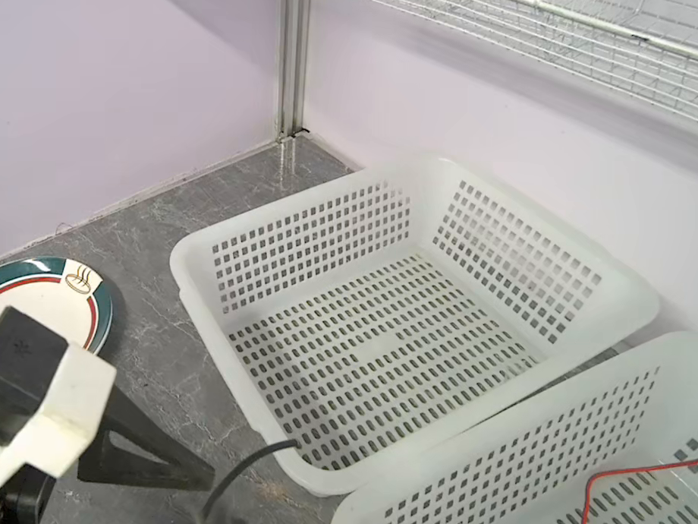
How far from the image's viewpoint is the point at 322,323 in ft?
1.822

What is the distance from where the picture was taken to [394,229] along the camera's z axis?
0.631 meters

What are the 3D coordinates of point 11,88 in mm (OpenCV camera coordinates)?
(-395, -195, 523)

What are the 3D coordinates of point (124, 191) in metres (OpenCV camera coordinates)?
(-0.337, -0.101, 0.717)

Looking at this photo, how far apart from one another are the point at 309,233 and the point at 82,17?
364 millimetres

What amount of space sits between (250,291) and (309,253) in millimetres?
77

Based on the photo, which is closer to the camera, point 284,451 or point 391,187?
point 284,451

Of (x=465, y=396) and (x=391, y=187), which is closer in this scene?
(x=465, y=396)

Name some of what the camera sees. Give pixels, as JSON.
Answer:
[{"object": "black cable", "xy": [249, 458]}]

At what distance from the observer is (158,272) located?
1.912 ft

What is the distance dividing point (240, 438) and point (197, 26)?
0.513 meters

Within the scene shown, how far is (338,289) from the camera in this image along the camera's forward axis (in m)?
0.591

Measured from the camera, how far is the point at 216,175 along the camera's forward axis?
731mm

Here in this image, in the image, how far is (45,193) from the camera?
619 millimetres

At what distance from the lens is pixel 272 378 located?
0.496 metres

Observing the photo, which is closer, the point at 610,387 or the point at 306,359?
the point at 610,387

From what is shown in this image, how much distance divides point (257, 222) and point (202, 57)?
32.7 cm

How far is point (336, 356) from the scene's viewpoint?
524 mm
